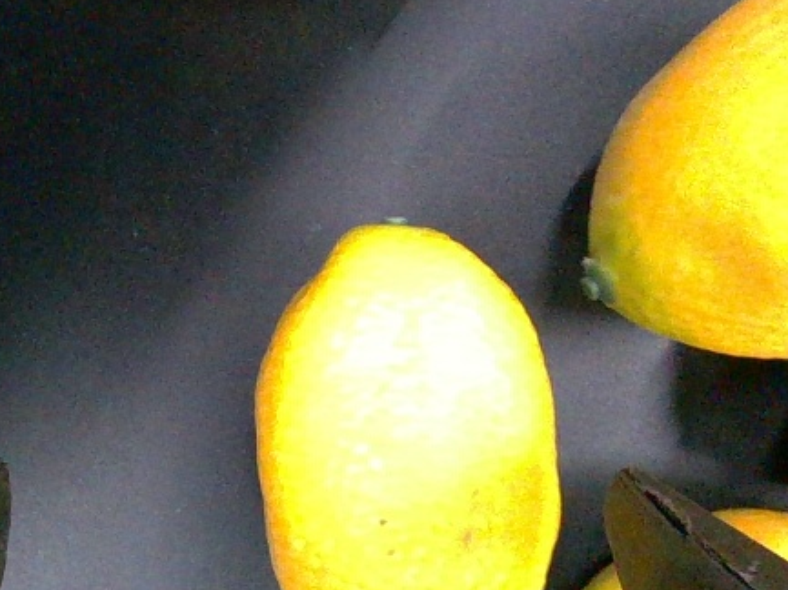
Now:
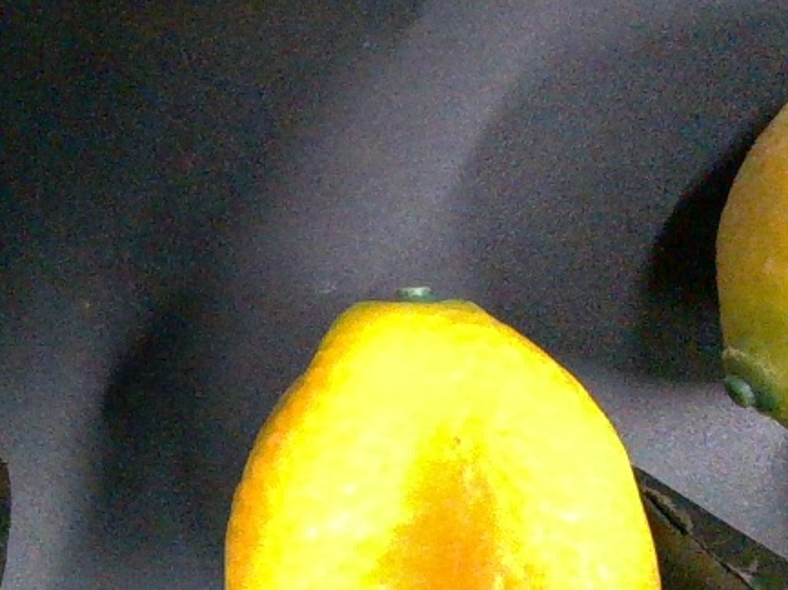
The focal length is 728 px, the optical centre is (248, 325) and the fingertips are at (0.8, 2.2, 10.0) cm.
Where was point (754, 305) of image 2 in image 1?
[601, 226]
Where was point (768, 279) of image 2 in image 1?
[608, 207]
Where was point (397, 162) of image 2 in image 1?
[371, 141]
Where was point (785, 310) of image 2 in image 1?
[615, 226]
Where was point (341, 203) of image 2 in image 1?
[329, 169]
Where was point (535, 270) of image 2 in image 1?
[474, 223]
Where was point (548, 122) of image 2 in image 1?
[480, 114]
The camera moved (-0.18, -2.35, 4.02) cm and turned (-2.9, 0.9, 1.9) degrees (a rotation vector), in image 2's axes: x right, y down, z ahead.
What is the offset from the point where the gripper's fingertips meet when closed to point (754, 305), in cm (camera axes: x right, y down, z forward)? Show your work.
In image 1: (601, 226)
Lens distortion: small
Corrected for the turn = (601, 226) rotated by (2.9, -0.9, -1.9) degrees = (586, 178)
Disparity in x = 586 - 754 = -168 px
Pixels from centre = 586 - 248 = 338 px
Depth = (focal length * move right - pixels from centre * move ahead) / disparity = (728 * (-0.18) - 338 * 4.02) / (-168) = (-131.04 - 1358.76) / (-168) = -1489.8 / (-168) = 8.9 cm
Right of the camera = (x - centre x) * depth / focal length = (754 - 248) * 8.9 / 728 = 6.2 cm
Down from the camera = (y - centre y) * depth / focal length = (305 - 325) * 8.9 / 728 = -0.2 cm
From the fingertips = (right, down, depth) - fingertips = (6.2, -0.2, 8.9) - (0.8, 2.2, 10.0) = (5.4, -2.4, -1.1) cm
Between the fingers? no
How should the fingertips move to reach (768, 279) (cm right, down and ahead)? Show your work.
In image 1: (608, 207)
Lens distortion: small
Corrected for the turn = (608, 207) rotated by (2.9, -0.9, -1.9) degrees = (593, 158)
Disparity in x = 593 - 768 = -175 px
Pixels from centre = 593 - 248 = 345 px
Depth = (focal length * move right - pixels from centre * move ahead) / disparity = (728 * (-0.18) - 345 * 4.02) / (-175) = (-131.04 - 1386.9) / (-175) = -1517.94 / (-175) = 8.7 cm
Right of the camera = (x - centre x) * depth / focal length = (768 - 248) * 8.7 / 728 = 6.2 cm
Down from the camera = (y - centre y) * depth / focal length = (279 - 325) * 8.7 / 728 = -0.5 cm
From the fingertips = (right, down, depth) - fingertips = (6.2, -0.5, 8.7) - (0.8, 2.2, 10.0) = (5.4, -2.7, -1.3) cm
Between the fingers? no
